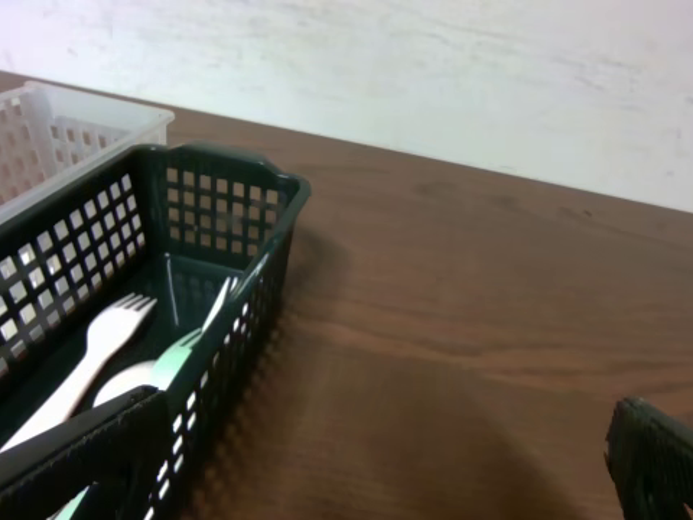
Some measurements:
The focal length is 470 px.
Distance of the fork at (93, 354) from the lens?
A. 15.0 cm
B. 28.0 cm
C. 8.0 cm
B
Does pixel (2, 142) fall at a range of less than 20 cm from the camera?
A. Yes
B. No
B
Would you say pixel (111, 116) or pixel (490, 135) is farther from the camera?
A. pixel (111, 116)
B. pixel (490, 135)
B
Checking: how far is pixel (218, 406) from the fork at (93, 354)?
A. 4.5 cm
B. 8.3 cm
B
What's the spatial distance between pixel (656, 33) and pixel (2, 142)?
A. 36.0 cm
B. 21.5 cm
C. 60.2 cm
C
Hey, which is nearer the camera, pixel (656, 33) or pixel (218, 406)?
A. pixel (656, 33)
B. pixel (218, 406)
B
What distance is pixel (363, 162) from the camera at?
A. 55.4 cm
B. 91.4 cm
A
